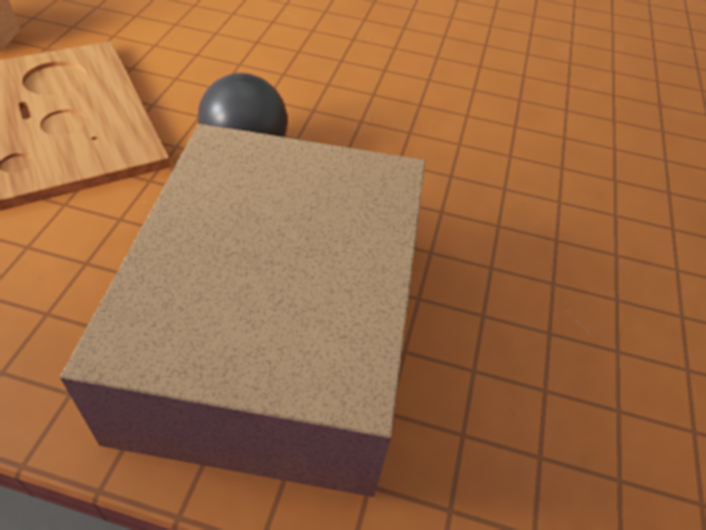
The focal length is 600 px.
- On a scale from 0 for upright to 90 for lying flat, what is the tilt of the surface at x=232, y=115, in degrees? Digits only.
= 40
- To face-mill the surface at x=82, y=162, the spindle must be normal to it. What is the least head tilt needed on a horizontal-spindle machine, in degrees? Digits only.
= 90
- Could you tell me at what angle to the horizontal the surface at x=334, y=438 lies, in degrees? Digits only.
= 90
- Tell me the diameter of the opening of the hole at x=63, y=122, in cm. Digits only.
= 3.4
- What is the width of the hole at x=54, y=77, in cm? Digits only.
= 5.1
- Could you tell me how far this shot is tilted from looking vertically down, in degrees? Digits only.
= 41
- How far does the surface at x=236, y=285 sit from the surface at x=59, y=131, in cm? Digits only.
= 26.3
